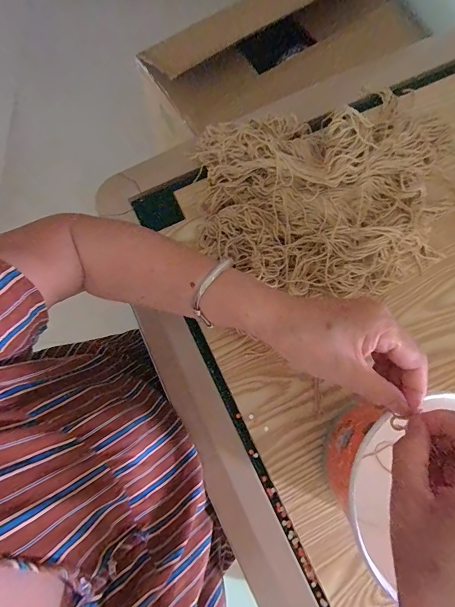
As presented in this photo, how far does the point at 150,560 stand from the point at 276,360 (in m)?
0.221

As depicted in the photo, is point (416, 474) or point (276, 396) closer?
point (416, 474)

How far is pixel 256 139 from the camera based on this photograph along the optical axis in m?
0.395

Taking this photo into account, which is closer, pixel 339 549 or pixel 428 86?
pixel 339 549

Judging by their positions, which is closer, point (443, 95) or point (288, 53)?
point (443, 95)

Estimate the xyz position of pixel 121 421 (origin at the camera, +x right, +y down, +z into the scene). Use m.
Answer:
(-0.101, 0.112, 0.329)

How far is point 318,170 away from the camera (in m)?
0.390

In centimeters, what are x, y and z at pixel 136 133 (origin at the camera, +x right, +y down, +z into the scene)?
(-29.4, -55.3, 110.1)

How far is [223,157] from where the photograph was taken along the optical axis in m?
0.404

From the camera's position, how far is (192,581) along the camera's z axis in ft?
1.018

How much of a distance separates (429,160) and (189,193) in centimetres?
30.7

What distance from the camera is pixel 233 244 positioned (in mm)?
403

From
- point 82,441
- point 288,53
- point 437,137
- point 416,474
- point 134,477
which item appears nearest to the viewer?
point 416,474

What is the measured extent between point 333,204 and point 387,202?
0.235 feet

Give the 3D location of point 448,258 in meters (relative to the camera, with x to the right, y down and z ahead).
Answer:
(0.279, -0.058, 0.428)

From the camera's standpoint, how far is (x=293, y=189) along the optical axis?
395 mm

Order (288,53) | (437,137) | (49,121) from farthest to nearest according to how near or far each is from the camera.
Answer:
(49,121) → (288,53) → (437,137)

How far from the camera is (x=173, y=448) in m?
0.375

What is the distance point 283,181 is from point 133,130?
90.1cm

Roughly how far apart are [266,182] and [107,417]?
308 mm

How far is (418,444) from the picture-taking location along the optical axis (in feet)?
0.742

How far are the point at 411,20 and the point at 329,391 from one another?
114.5 cm

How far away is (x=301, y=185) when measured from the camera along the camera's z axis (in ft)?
1.293
